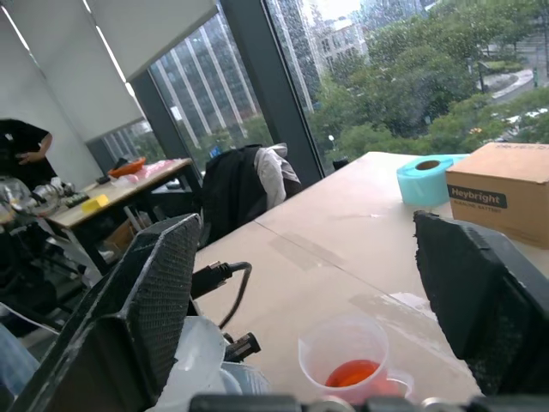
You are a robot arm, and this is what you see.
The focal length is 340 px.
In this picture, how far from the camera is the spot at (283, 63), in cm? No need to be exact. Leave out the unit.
154
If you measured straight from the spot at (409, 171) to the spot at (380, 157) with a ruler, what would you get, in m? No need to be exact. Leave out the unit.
0.27
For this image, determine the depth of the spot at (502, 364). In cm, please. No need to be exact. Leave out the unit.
7
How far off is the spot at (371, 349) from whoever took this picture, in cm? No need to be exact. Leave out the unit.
30
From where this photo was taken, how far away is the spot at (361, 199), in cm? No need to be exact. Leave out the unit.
69
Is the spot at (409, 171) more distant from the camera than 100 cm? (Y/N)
N
